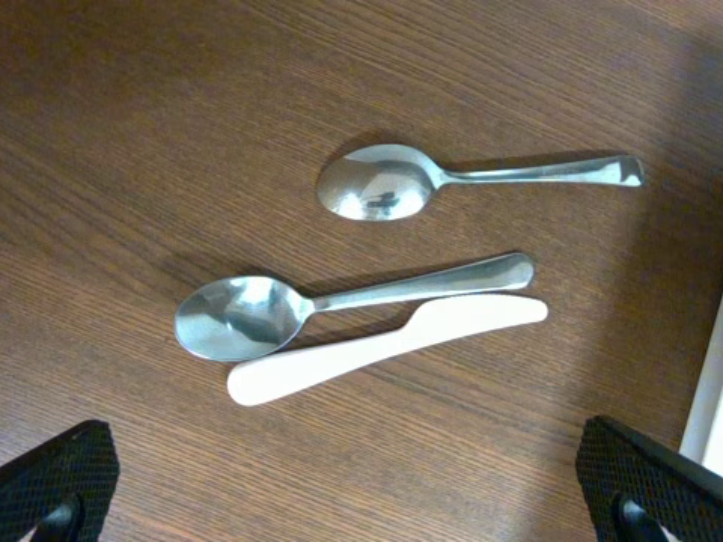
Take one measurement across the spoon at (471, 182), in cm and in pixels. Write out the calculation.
Physical size ≈ 18.9 cm
Endpoints: (318, 182), (640, 182)
Apparent size = 640 − 318 = 322 px
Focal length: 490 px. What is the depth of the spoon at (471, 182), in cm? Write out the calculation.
Depth = focal length × physical size ÷ apparent size = 490 × 18.9 ÷ 322 = 28.8 cm
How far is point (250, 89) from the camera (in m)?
0.271
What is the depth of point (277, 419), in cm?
24.8
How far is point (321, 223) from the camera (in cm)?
26.4
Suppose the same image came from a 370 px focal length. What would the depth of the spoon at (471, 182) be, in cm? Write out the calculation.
Depth = focal length × physical size ÷ apparent size = 370 × 18.9 ÷ 322 = 21.7 cm
